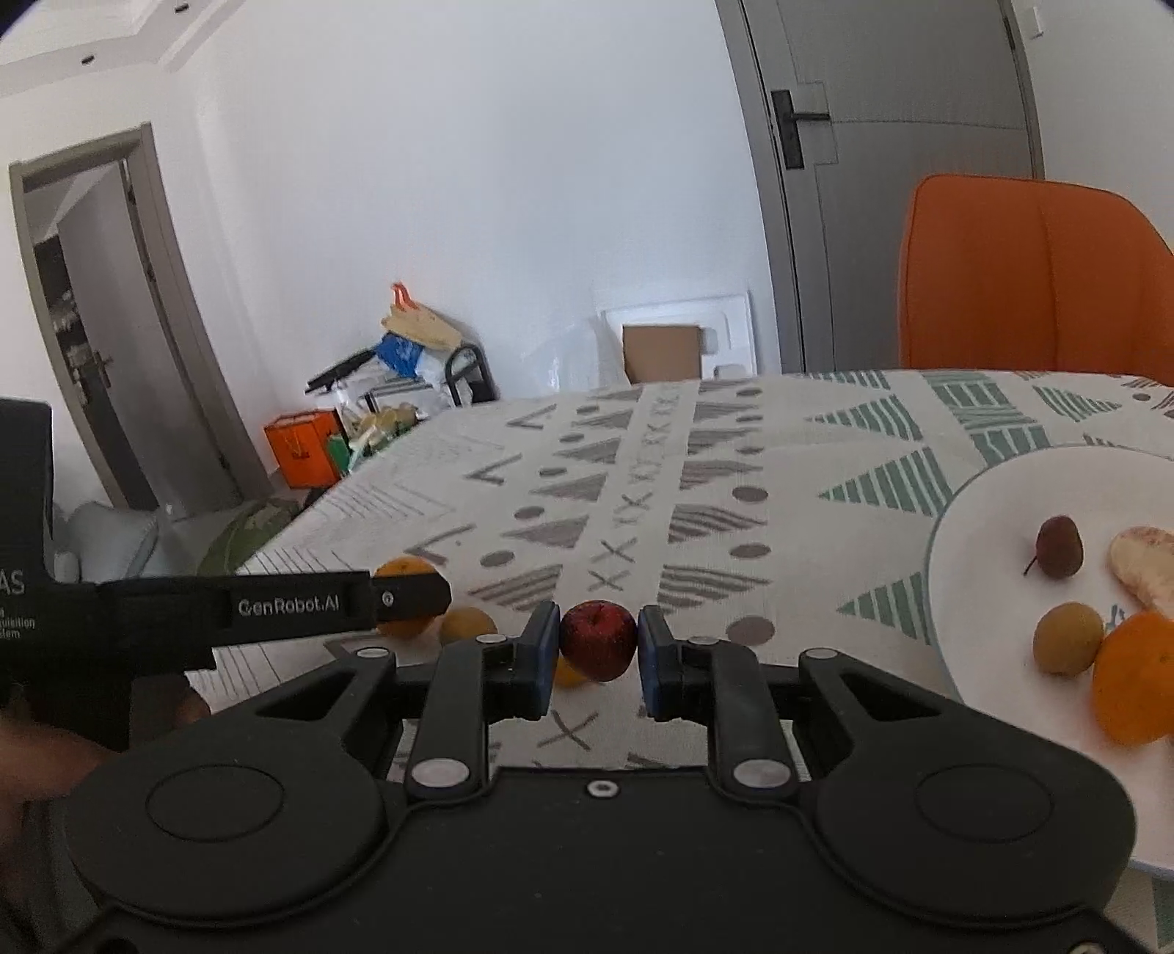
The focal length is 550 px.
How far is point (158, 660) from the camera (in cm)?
10.0
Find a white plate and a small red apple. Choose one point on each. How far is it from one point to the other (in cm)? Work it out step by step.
White plate: pixel (984, 505), depth ≈ 18.3 cm
Small red apple: pixel (599, 638), depth ≈ 12.2 cm
Difference across the image ≈ 15.7 cm
Depth difference = 18.3 - 12.2 = 6.1 cm
Total distance = √(difference across the image² + depth difference²) = √(15.7² + 6.1²) = 16.8 cm
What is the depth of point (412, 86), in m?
1.38
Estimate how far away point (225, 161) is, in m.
1.67
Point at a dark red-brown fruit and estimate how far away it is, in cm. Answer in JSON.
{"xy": [1059, 547], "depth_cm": 16.3}
